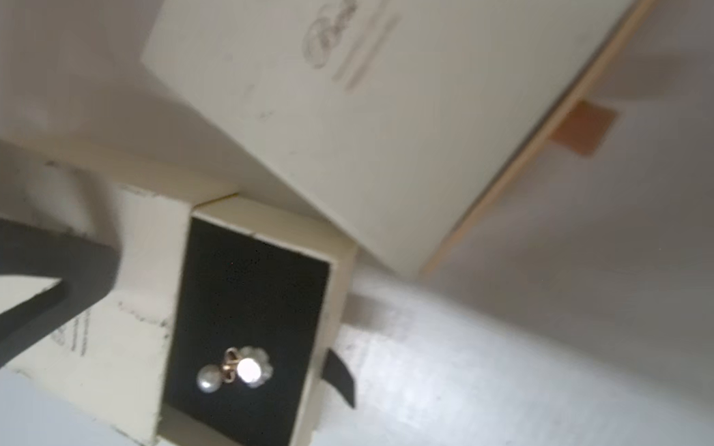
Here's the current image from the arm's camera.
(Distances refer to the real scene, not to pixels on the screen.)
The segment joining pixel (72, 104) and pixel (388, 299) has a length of 13 cm.
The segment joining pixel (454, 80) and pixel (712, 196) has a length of 7 cm.
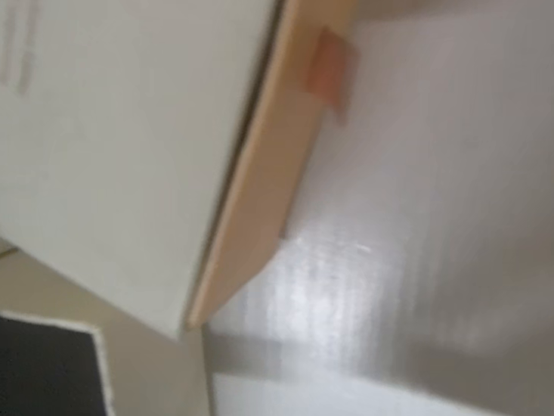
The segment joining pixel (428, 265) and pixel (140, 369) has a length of 6 cm.
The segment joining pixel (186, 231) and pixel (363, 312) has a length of 5 cm.
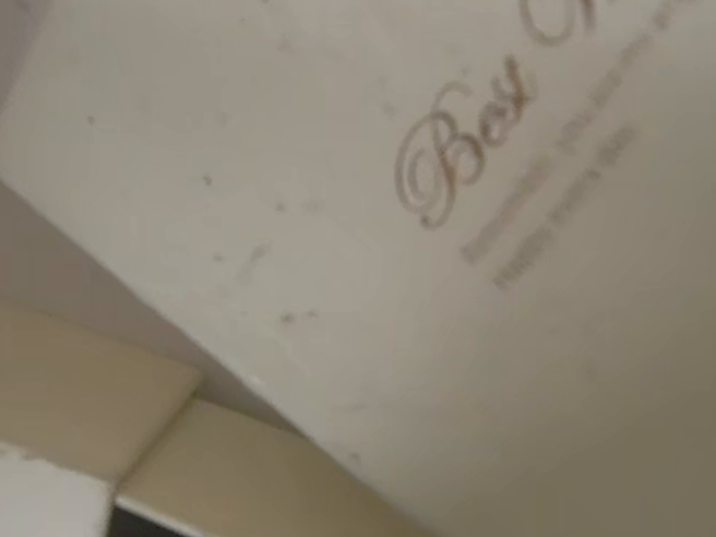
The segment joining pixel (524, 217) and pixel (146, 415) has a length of 6 cm.
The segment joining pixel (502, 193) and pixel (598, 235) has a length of 1 cm.
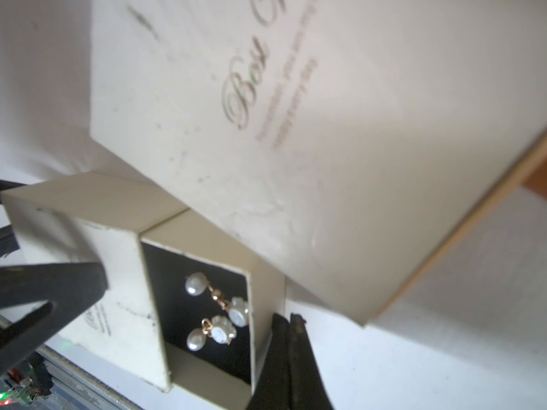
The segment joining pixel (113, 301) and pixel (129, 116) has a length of 8 cm.
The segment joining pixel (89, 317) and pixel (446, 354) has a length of 15 cm.
